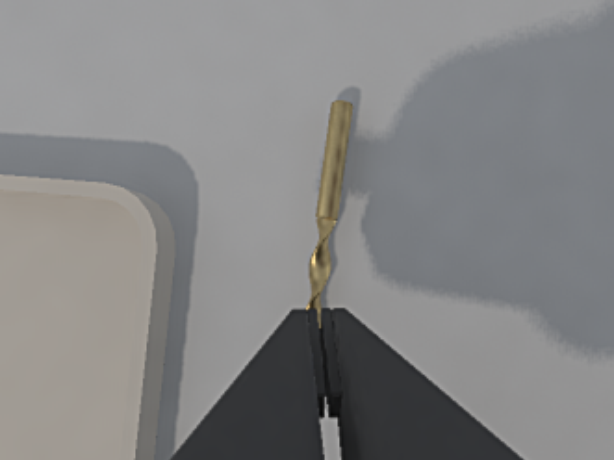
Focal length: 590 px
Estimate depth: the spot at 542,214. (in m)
Roughly 0.15 m.
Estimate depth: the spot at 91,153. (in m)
Somewhere near 0.16 m.
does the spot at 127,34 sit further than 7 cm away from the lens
Yes
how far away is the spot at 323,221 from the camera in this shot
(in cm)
15 cm or so.
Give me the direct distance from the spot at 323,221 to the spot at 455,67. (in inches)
Around 2 in.
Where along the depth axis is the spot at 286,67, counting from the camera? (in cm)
Around 15 cm.
